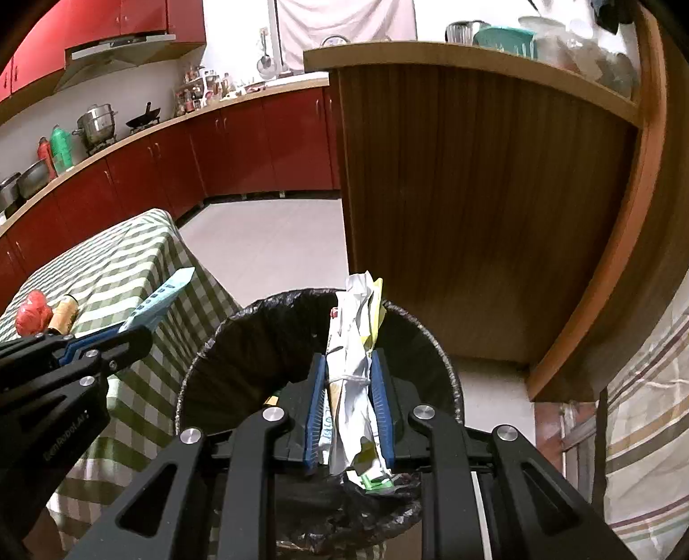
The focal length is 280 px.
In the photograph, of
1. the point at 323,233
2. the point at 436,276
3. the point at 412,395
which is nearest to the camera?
the point at 412,395

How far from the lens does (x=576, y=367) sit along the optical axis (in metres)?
0.48

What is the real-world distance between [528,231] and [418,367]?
388 mm

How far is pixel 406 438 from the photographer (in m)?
0.07

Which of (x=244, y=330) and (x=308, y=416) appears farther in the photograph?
(x=244, y=330)

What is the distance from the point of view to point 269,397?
0.28 metres

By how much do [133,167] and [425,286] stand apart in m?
1.72

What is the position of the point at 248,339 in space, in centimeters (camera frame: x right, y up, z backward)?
(-9.3, -5.7, -25.1)

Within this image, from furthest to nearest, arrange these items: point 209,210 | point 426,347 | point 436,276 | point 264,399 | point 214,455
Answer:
point 209,210 > point 436,276 > point 264,399 > point 426,347 > point 214,455

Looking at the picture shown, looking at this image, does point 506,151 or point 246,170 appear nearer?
point 506,151

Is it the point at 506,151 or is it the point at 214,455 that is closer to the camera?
the point at 214,455

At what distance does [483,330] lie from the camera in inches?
24.35

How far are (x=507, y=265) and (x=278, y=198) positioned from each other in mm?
1669

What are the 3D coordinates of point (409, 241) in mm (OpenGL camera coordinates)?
(126, 76, -520)

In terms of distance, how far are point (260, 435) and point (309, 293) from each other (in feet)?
0.64

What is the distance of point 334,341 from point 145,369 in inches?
6.10

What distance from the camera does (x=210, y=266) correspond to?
1313 mm

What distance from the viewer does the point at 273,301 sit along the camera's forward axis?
0.825 ft

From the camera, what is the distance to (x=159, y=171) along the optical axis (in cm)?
140.9

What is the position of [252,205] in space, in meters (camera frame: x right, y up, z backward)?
(-0.656, 0.533, -1.833)

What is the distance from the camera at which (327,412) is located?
10.2cm

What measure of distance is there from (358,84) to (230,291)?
1.02m

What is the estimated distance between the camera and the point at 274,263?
4.149 feet
